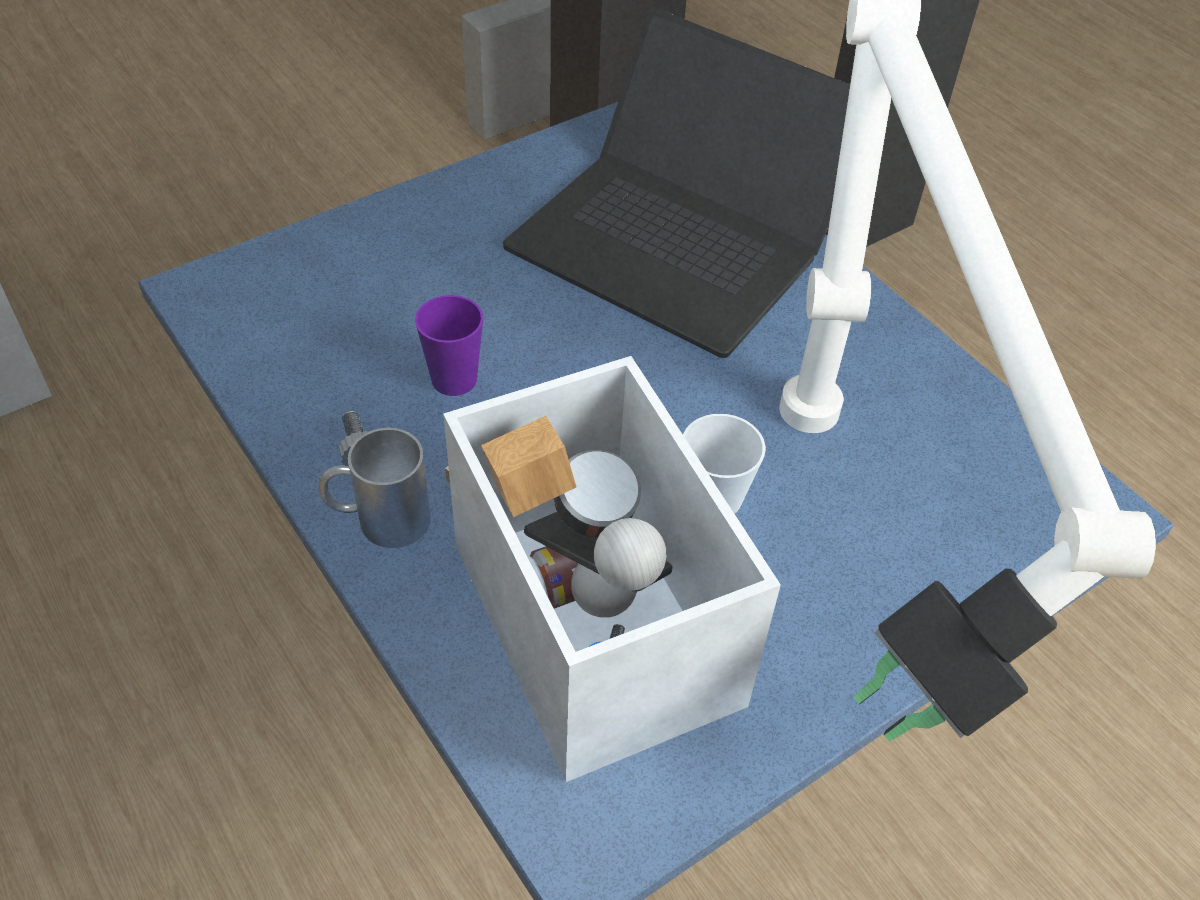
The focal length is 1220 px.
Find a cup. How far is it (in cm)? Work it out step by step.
Pixel: (451, 356)
Opposite edges: (449, 295), (449, 395)
Size in pixels = 395 - 295 = 100 px
Actual size ≈ 12.0 cm
Depth = focal length × actual size / size in pixels = 1220 × 12.0 / 100 = 146.4 cm
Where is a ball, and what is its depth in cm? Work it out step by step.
Pixel: (630, 554)
Opposite edges: (630, 518), (630, 590)
Size in pixels = 590 - 518 = 72 px
Actual size ≈ 6.6 cm
Depth = focal length × actual size / size in pixels = 1220 × 6.6 / 72 = 111.8 cm
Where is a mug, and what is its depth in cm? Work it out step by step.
Pixel: (389, 502)
Opposite edges: (350, 450), (427, 527)
Size in pixels = √((427 - 350)² + (527 - 450)²) = 109 px
Actual size ≈ 12.0 cm
Depth = focal length × actual size / size in pixels = 1220 × 12.0 / 109 = 134.3 cm
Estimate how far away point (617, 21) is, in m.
2.42
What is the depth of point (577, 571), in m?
1.21
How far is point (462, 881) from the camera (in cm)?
184.2
